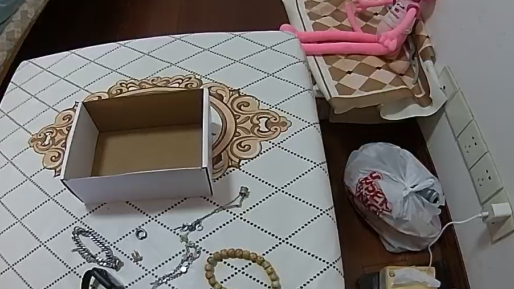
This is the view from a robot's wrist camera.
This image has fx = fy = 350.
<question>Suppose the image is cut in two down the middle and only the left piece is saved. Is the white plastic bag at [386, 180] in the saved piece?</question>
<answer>no</answer>
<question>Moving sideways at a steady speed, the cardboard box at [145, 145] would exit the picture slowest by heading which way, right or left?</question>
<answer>right</answer>
